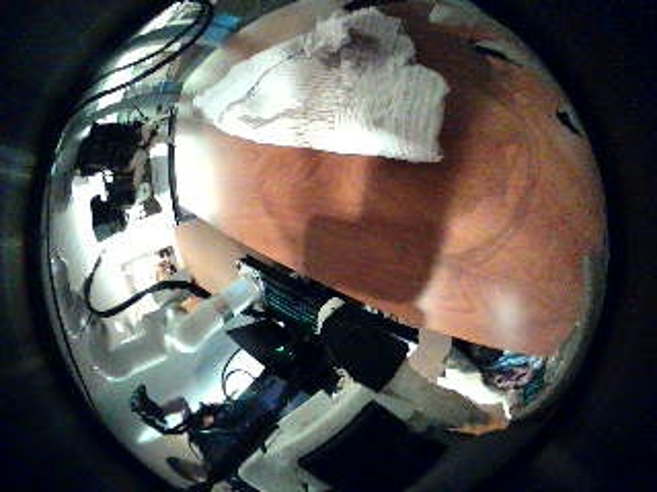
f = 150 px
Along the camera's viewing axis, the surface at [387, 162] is 15.7 cm out.
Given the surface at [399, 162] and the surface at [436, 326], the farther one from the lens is the surface at [436, 326].
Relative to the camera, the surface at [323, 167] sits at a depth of 19.6 cm.
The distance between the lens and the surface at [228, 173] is 30.0 cm.
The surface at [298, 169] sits 21.5 cm from the camera.
